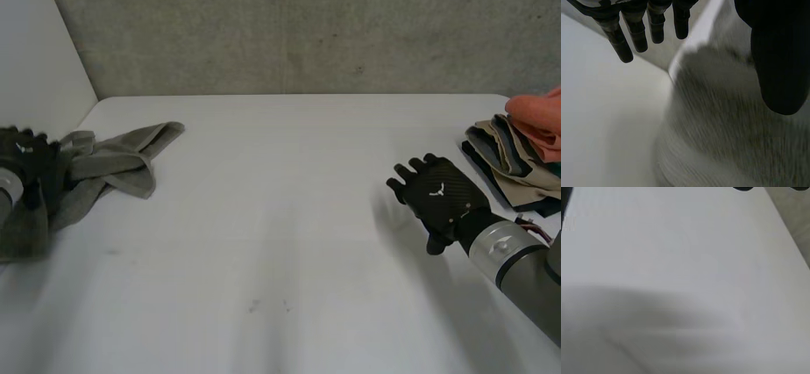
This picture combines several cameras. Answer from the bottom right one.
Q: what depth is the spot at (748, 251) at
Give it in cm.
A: 46.1 centimeters
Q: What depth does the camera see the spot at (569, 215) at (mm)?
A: 256 millimeters
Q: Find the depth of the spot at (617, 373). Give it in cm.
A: 20.5 centimeters
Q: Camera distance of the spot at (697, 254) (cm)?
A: 35.5 centimeters
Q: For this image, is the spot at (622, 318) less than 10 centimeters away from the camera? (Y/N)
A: N
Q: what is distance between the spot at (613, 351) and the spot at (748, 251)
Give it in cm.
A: 29.0 centimeters
